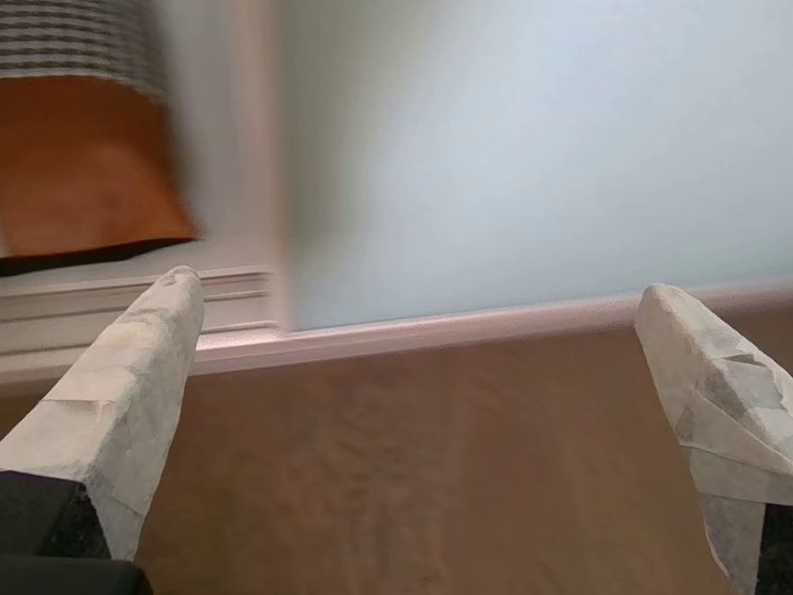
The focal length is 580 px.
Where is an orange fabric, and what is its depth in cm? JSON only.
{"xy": [76, 132], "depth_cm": 58.9}
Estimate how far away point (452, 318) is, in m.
0.704
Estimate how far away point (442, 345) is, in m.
0.780
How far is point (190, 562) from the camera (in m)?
0.645
